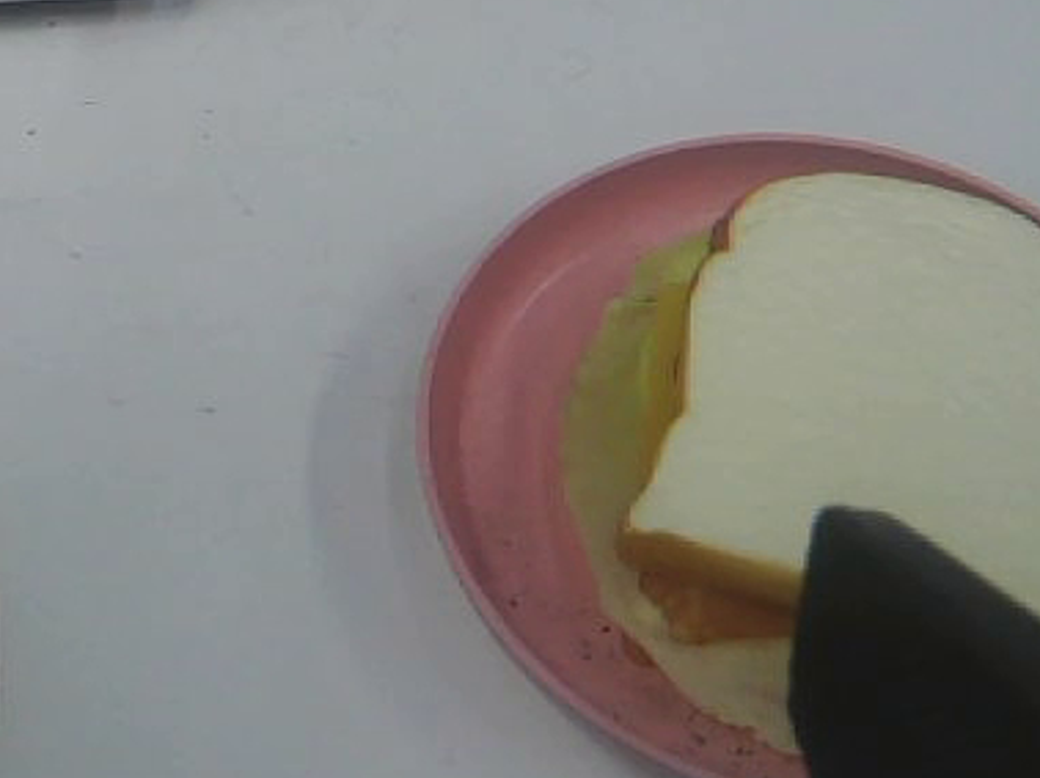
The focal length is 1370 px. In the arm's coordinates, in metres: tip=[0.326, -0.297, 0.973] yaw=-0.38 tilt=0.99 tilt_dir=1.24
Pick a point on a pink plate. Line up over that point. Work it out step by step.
Pink plate: at (513, 336)
Where the gripper would land: below the picture
Gap right in the picture ≈ 0.026 m
Gap up in the picture ≈ 0.178 m
Picture right, in the arm's axes = (cos(yaw), sin(yaw)) = (cos(-0.38), sin(-0.38)) = (0.929, -0.371)
Picture up, in the arm's axes = (-sin(yaw), cos(yaw)) = (0.371, 0.929)
Move = gap right · picture right + gap up · picture up = 0.026 · (0.929, -0.371) + 0.178 · (0.371, 0.929) = (0.090, 0.156) m
Target = tip + move = (0.326, -0.297) + (0.090, 0.156) = (0.416, -0.141) m
Length of the move = √(0.090² + 0.156²) = 0.180 m
Lined up before moving (within 0.02 m)? 0.180 ≥ 0.02, so no
